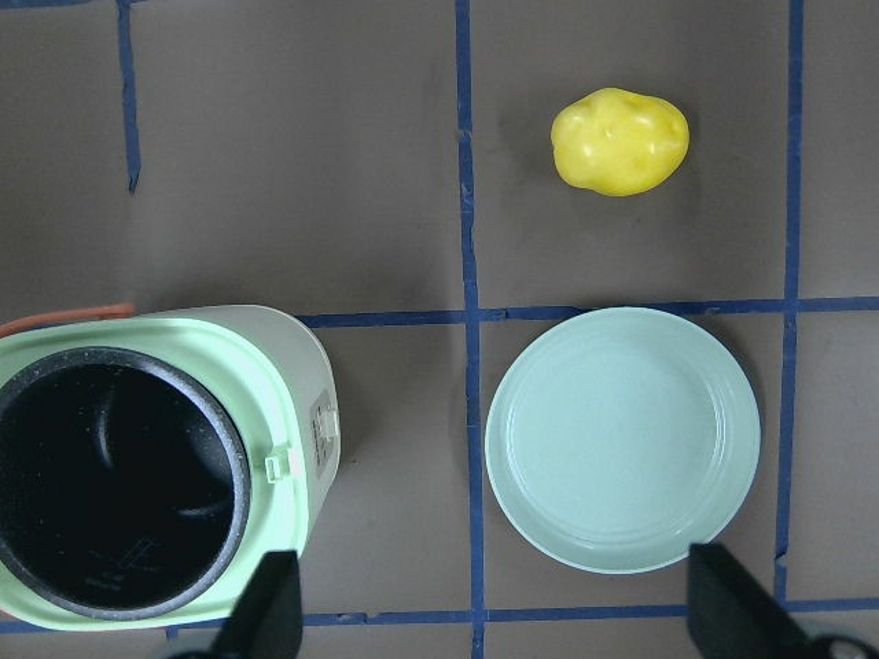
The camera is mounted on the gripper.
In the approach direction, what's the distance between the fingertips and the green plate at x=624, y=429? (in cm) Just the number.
32.0
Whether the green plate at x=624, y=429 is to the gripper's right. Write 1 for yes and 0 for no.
1
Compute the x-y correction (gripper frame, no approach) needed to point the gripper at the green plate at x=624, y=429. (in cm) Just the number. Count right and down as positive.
(12.5, 4.8)
